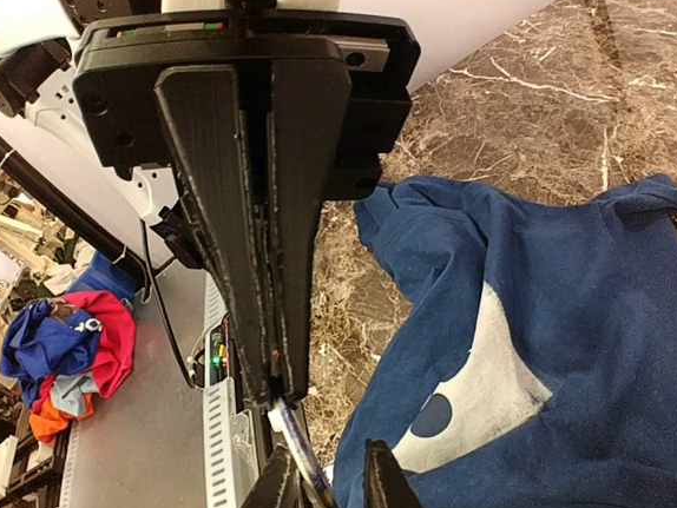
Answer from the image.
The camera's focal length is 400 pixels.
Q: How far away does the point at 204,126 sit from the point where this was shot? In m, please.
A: Roughly 0.084m from the viewpoint.
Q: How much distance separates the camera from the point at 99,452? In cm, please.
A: 47.0cm, roughly.
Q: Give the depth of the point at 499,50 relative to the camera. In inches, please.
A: Estimated at 20.2in.
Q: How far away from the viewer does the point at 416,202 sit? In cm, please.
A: About 35.2cm.
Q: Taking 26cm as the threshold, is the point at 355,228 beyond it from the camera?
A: yes
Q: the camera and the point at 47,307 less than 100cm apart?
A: yes
